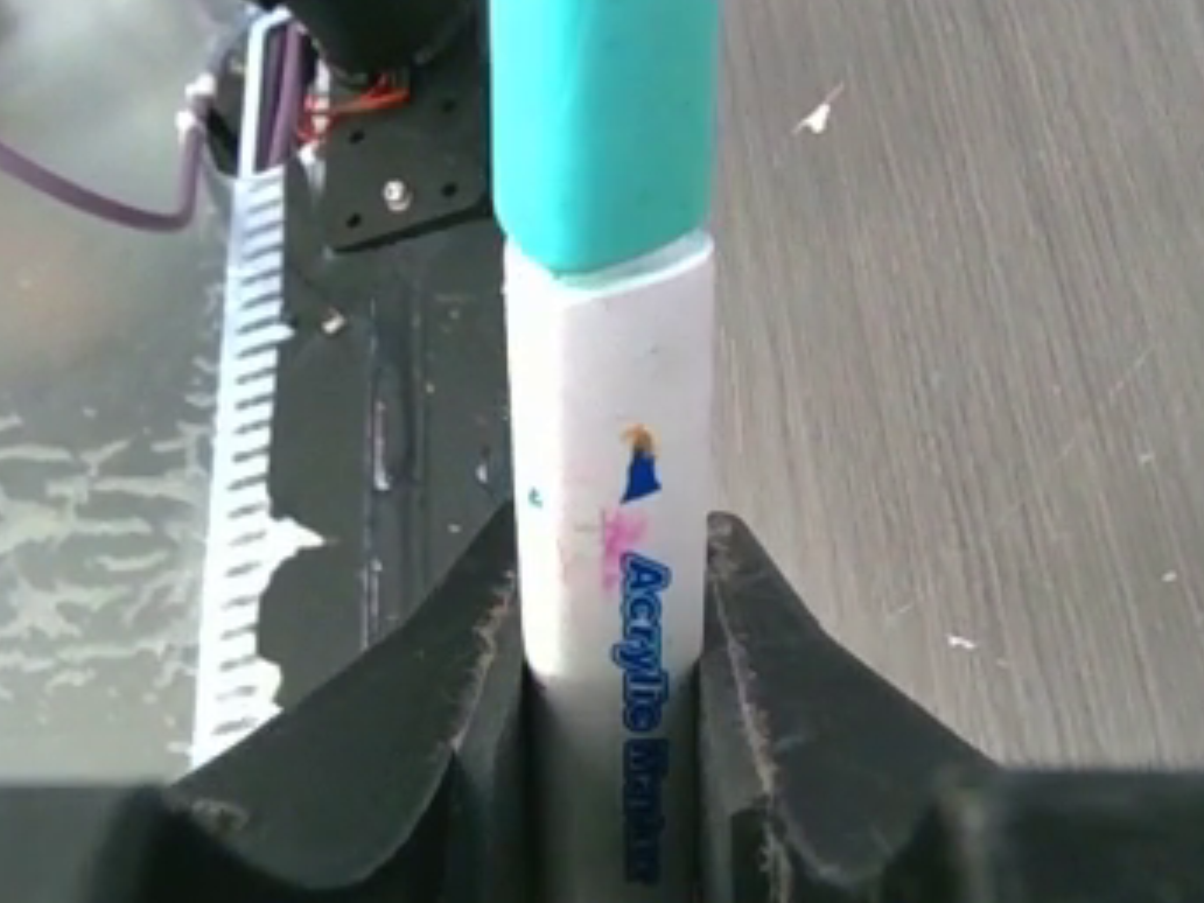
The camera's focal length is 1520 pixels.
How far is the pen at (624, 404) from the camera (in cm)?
9.2
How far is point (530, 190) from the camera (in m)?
0.086
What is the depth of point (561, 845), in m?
0.109
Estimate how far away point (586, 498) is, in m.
0.096
